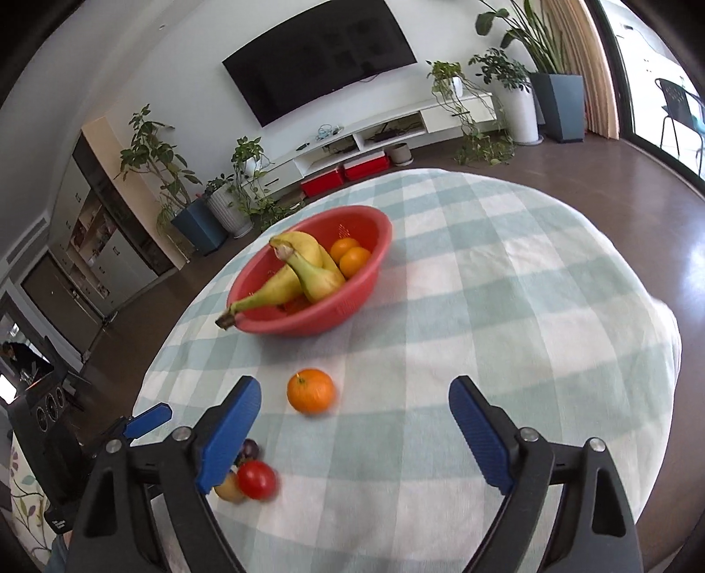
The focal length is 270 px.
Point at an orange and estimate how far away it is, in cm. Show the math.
Location: (312, 392)
Endpoints: (300, 370), (321, 412)
Size in pixels = √((321 - 300)² + (412 - 370)²) = 47 px
Actual size ≈ 3.6 cm
Depth = focal length · actual size / size in pixels = 270 · 3.6 / 47 = 20.7 cm
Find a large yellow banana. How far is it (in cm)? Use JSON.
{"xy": [282, 287], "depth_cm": 22.4}
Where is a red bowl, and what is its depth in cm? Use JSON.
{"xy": [363, 223], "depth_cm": 29.8}
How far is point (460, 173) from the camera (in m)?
0.389
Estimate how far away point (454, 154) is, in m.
1.640
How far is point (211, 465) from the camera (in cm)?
6.2
